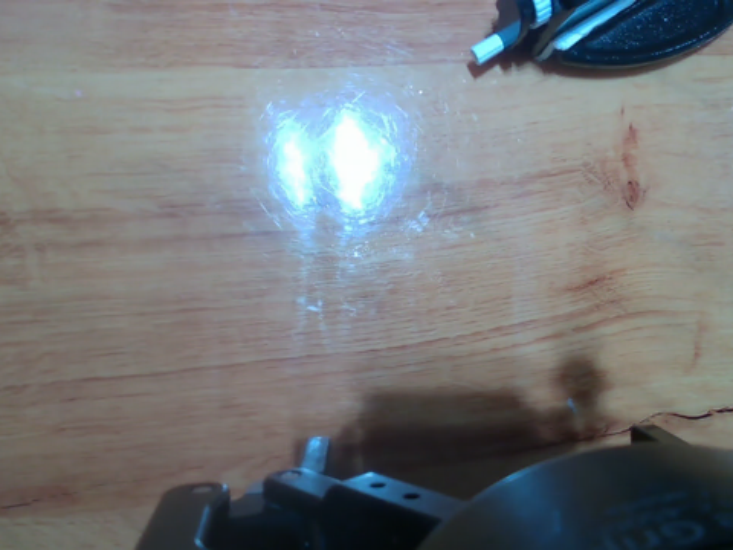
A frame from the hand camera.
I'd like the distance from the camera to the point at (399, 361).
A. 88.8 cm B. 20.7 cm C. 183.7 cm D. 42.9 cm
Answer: D
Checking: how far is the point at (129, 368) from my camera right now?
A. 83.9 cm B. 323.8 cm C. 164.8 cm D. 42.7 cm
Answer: D
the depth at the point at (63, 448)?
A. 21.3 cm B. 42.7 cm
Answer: B
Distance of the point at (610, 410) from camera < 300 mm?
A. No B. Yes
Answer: A
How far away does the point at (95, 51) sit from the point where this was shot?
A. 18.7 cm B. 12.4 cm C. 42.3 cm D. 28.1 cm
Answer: C
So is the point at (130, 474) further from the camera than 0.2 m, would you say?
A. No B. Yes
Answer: B
